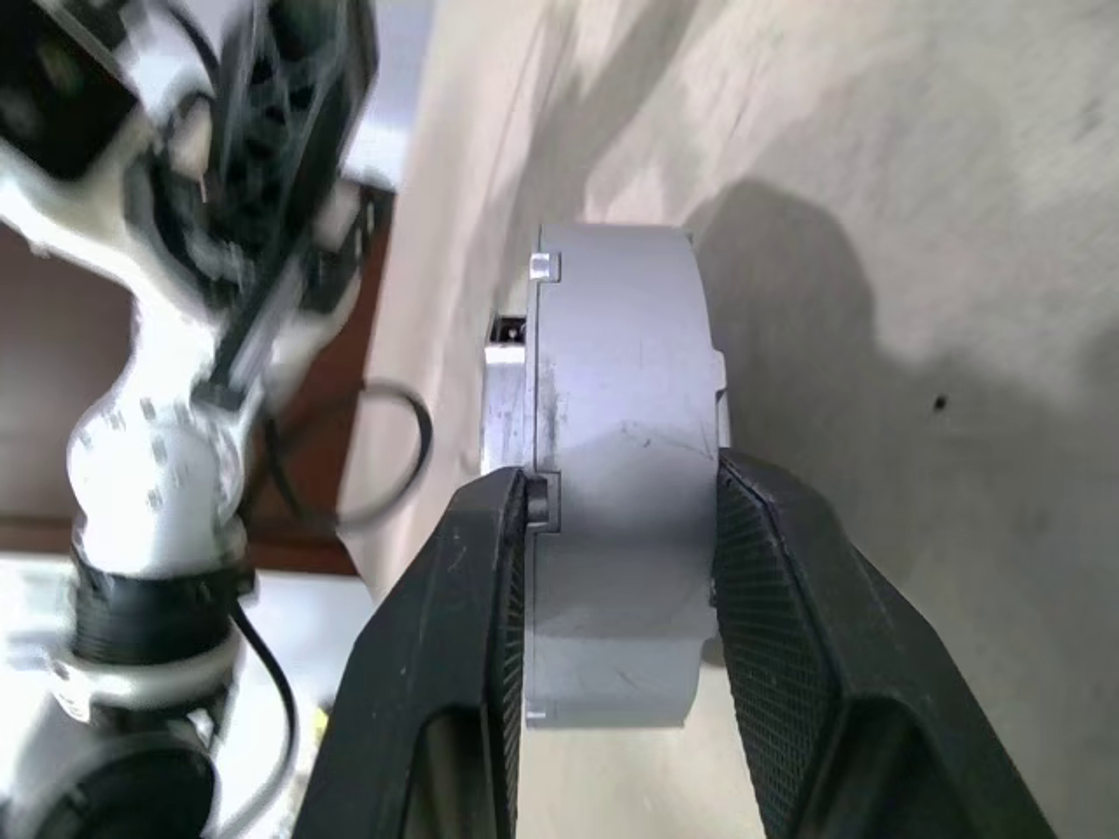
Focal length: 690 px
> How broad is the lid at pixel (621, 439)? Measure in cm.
Approx. 2.2 centimeters
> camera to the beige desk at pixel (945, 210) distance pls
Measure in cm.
Approx. 10.4 centimeters
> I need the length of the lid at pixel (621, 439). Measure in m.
Approx. 0.080 meters
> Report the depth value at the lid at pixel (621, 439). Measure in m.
Approx. 0.092 meters
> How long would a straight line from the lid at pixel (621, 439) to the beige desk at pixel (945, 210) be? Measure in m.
Approx. 0.063 meters
